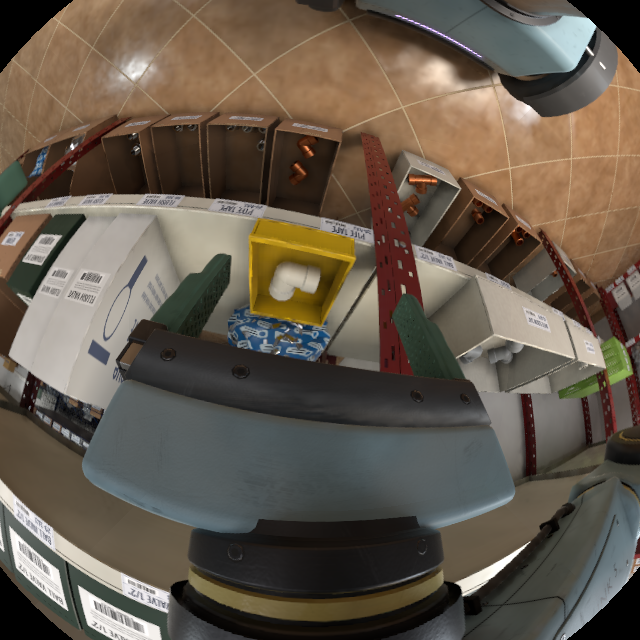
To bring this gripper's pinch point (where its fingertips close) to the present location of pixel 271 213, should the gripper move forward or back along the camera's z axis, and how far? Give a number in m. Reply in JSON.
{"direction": "forward", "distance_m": 0.129}

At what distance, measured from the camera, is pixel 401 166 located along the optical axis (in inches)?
22.95

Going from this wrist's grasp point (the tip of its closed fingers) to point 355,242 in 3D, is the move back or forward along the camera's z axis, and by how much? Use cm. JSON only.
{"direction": "forward", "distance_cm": 13.8}

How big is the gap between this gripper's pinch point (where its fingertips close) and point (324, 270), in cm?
19.0

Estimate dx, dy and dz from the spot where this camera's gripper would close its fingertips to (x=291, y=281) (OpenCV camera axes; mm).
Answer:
(-35, -29, 159)

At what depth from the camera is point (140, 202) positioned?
0.811 feet

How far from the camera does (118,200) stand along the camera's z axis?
243 mm

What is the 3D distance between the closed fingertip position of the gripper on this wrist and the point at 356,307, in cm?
27.0

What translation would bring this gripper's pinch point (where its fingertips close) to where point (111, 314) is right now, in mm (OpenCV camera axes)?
(-239, 15, 58)

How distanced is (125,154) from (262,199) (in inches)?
22.00

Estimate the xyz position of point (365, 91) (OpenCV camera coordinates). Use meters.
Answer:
(0.123, -0.615, 0.442)

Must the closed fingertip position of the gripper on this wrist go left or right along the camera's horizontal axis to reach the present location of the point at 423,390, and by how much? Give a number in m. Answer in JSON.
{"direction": "right", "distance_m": 0.034}

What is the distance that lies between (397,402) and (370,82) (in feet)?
2.461

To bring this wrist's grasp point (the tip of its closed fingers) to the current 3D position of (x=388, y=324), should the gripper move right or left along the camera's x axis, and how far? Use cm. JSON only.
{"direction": "right", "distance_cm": 6.9}

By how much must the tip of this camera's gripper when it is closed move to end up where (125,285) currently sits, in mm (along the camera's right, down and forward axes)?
(-235, -21, 77)

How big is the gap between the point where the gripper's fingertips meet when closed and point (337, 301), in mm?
255

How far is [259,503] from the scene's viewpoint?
3.4 cm

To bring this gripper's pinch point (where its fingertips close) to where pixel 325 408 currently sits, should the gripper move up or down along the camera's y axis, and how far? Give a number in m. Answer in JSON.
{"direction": "down", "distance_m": 0.043}

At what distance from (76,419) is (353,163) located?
10.697ft

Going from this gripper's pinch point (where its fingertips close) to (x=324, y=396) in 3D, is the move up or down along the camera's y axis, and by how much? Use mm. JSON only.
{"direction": "down", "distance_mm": 40}
